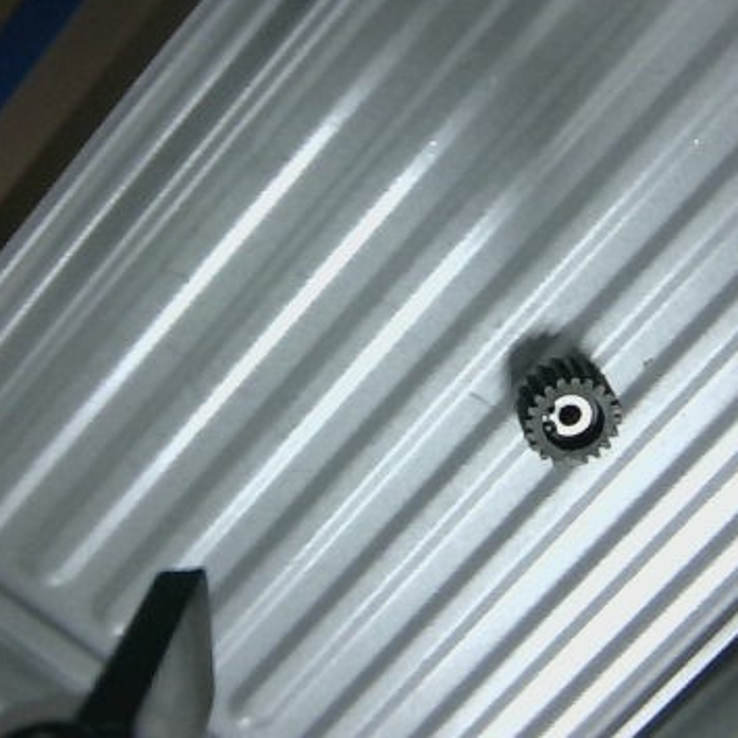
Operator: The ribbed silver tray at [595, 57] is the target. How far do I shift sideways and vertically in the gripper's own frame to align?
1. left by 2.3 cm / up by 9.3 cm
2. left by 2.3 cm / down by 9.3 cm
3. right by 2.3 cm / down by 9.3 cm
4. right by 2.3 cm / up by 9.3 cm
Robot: 4. right by 2.3 cm / up by 9.3 cm
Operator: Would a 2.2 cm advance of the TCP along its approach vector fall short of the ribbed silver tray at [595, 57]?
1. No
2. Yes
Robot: 2. Yes
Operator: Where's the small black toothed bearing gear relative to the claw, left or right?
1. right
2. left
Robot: 1. right
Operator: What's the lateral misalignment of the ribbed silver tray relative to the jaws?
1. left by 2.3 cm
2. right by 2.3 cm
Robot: 2. right by 2.3 cm
